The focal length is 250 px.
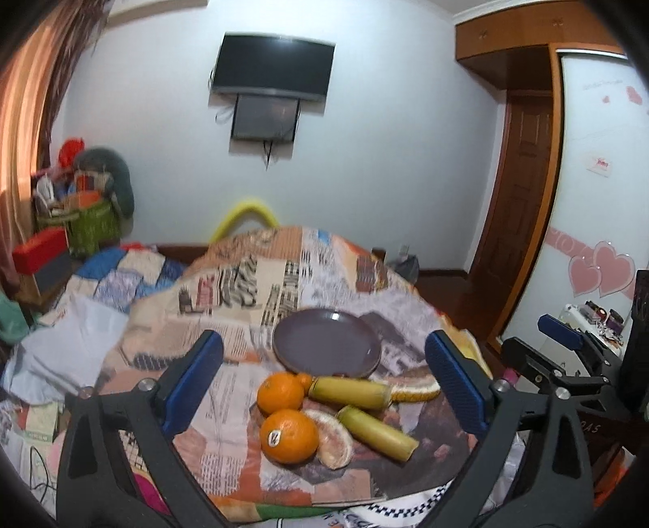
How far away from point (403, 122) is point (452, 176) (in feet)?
2.225

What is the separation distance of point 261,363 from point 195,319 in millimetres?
165

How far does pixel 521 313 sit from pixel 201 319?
1581mm

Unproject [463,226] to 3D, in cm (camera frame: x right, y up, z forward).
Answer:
(135.6, 35.1, 216.3)

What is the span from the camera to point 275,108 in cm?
129.8

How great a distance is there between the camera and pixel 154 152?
124.9 centimetres

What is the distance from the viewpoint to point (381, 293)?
0.668 meters

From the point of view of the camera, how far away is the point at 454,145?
5.792 ft

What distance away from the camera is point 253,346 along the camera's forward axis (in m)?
0.401

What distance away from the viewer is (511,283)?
178.7 centimetres

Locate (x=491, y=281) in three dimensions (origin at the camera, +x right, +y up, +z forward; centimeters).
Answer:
(161.0, -18.3, 201.8)

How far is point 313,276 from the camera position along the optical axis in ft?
2.386

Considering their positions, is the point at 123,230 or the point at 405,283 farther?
the point at 123,230

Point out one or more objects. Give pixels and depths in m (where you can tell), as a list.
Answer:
- curved peel strip (414, 389): 0.331 m
- bedspread (243, 284): 0.626 m
- empty purple plate (327, 342): 0.441 m
- TV (274, 67): 1.172 m
- wardrobe (595, 203)
- peeled citrus segment (334, 439): 0.246 m

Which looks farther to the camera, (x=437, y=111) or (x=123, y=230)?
(x=437, y=111)

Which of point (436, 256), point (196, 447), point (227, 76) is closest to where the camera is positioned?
point (196, 447)

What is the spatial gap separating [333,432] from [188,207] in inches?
64.58

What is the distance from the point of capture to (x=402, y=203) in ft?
6.192
